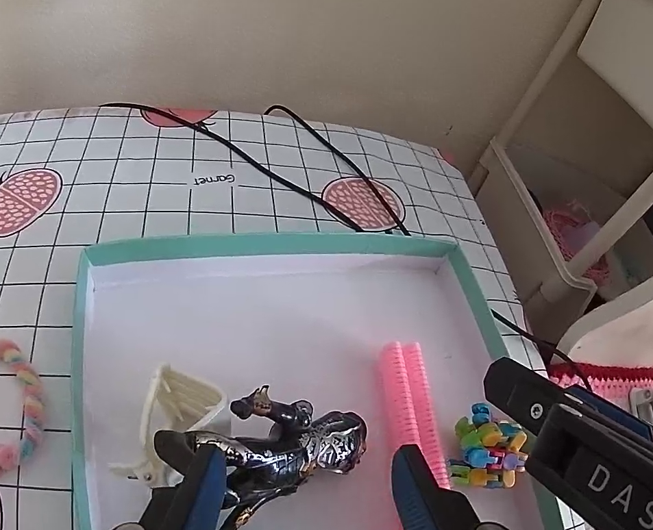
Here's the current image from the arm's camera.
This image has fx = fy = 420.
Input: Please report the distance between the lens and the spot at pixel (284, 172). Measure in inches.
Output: Roughly 12.7 inches from the viewpoint.
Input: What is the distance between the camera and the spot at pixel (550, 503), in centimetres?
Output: Roughly 18.0 centimetres from the viewpoint.
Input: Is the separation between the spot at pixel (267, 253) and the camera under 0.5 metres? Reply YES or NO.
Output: YES.
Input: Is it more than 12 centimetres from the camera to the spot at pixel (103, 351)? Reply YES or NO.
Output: YES.
